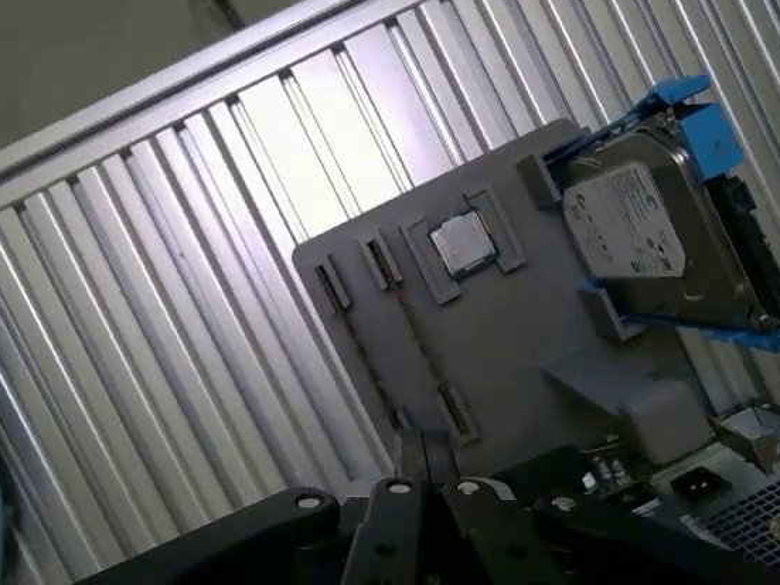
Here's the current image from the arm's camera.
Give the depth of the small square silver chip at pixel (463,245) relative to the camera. Roughly 35.5 centimetres
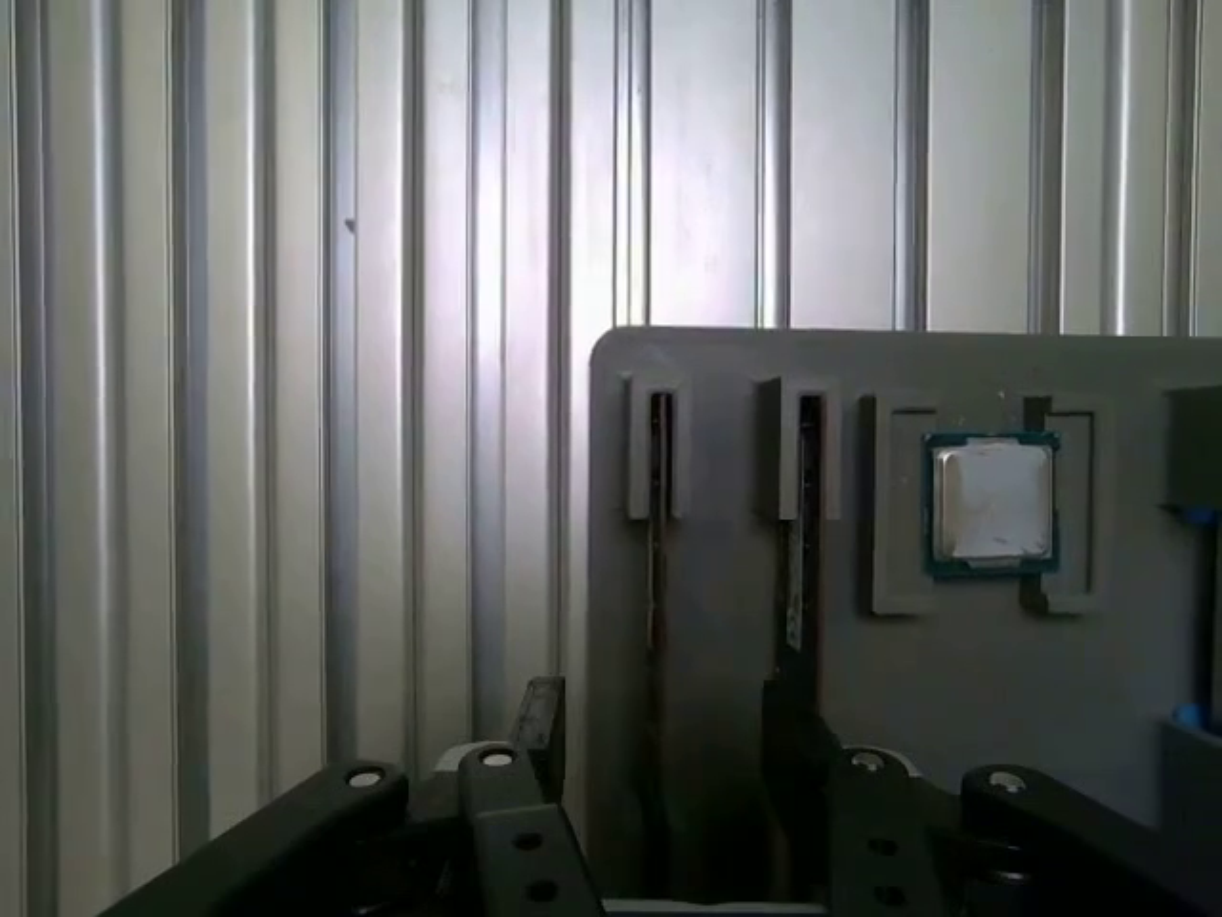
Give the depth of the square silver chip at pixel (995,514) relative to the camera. Roughly 19.3 centimetres
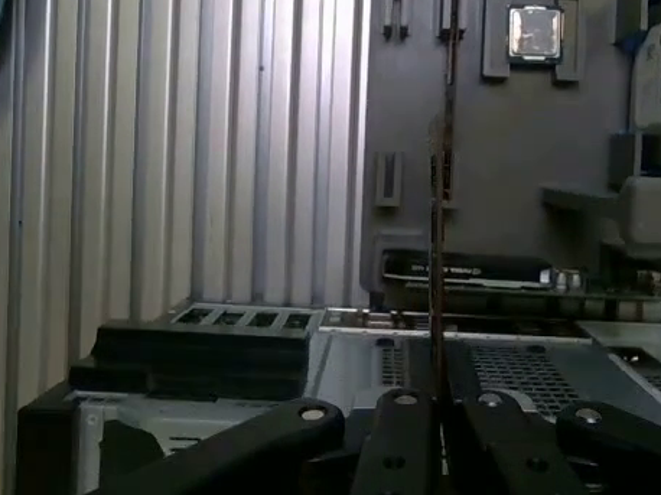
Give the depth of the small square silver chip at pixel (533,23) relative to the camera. Roughly 35.8 centimetres
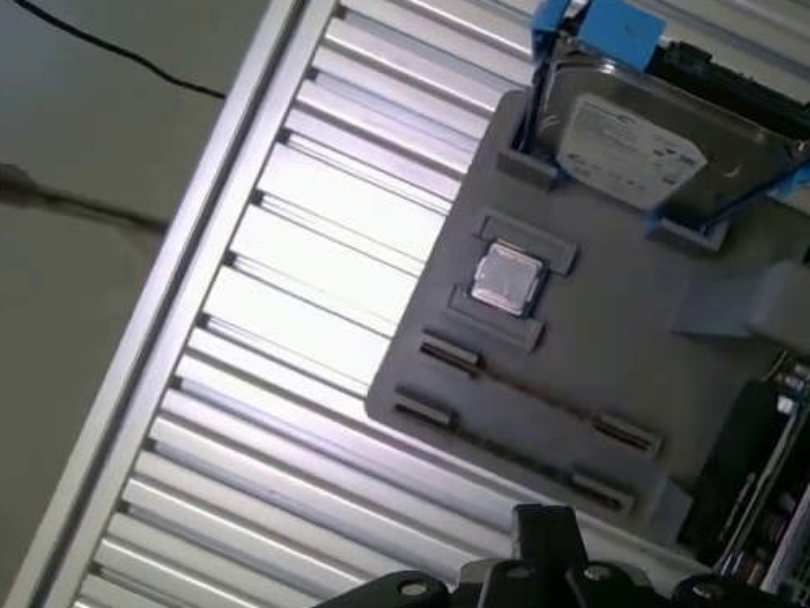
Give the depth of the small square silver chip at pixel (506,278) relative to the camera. Roughly 35.5 centimetres
